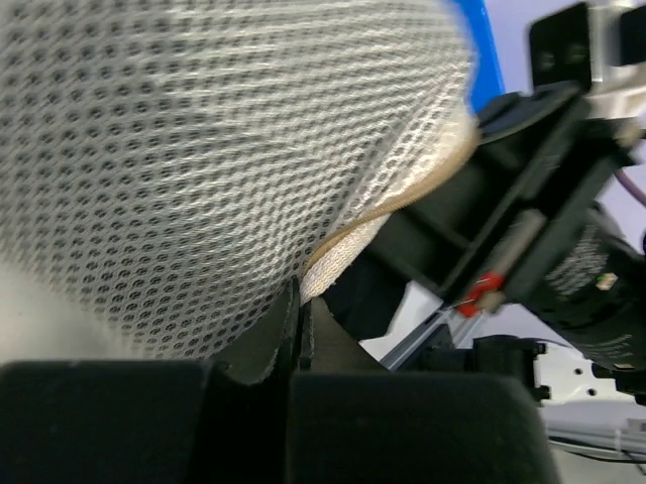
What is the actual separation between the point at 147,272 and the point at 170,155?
1.57 inches

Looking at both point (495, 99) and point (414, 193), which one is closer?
point (414, 193)

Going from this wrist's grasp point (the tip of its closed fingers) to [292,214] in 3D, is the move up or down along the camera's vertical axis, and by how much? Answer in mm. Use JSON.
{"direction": "up", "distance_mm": 28}

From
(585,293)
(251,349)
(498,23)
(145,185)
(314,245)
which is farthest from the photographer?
(498,23)

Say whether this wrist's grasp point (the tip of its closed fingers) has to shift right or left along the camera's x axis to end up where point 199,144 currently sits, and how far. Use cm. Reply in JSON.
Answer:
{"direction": "left", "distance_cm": 2.9}

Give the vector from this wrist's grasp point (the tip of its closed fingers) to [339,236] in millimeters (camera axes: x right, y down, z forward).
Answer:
(12, -20, -14)

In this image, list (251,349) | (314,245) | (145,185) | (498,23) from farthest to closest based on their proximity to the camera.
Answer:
(498,23) → (314,245) → (145,185) → (251,349)

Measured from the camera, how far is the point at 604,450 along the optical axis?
0.654 metres

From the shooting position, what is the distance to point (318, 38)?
11.7 centimetres

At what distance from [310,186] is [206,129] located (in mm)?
39

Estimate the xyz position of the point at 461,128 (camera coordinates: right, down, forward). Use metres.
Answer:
(0.051, -0.043, 0.144)

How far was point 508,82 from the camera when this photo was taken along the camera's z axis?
664 mm

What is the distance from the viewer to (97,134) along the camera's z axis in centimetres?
10.4

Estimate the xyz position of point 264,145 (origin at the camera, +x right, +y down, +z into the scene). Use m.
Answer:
(-0.017, -0.030, 0.121)

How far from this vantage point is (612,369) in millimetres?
213

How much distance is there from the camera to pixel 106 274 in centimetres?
12.4

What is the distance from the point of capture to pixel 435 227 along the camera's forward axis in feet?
0.526

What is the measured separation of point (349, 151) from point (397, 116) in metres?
0.021

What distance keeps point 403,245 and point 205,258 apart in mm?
79

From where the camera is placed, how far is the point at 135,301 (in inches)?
5.12

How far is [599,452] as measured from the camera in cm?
65.7

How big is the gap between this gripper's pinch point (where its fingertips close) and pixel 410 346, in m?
0.408

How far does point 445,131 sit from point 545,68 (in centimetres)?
10.3

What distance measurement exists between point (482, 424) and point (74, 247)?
124 millimetres

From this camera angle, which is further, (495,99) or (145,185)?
(495,99)

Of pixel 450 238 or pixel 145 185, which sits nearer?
pixel 145 185

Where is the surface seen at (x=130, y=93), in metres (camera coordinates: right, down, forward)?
(-0.049, -0.039, 0.101)
